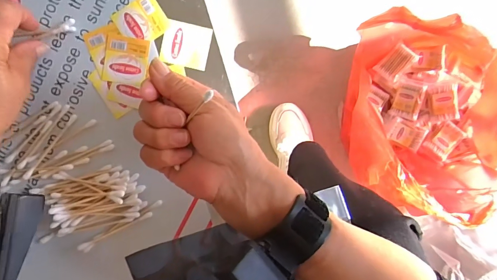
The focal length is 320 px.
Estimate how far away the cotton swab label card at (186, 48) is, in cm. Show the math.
Edges: (162, 39), (209, 50)
Actual size: about 4.5 cm
Size in the image = sqrt((209 - 162)^2 + (50 - 39)^2) = 48 px
Depth = focal length * actual size / size in the image = 320 * 4.5 / 48 = 30.0 cm
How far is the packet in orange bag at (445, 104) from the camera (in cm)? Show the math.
Edges: (444, 82), (444, 121)
Actual size: about 8.0 cm
Size in the image = 121 - 82 = 39 px
Depth = focal length * actual size / size in the image = 320 * 8.0 / 39 = 65.6 cm
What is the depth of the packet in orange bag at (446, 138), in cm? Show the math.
Edges: (456, 126), (428, 155)
Actual size: about 8.8 cm
Size in the image = sqrt((456 - 428)^2 + (155 - 126)^2) = 40 px
Depth = focal length * actual size / size in the image = 320 * 8.8 / 40 = 70.4 cm
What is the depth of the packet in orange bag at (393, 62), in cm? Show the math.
Edges: (382, 76), (411, 49)
Actual size: about 8.6 cm
Size in the image = sqrt((411 - 382)^2 + (76 - 49)^2) = 40 px
Depth = focal length * actual size / size in the image = 320 * 8.6 / 40 = 68.8 cm
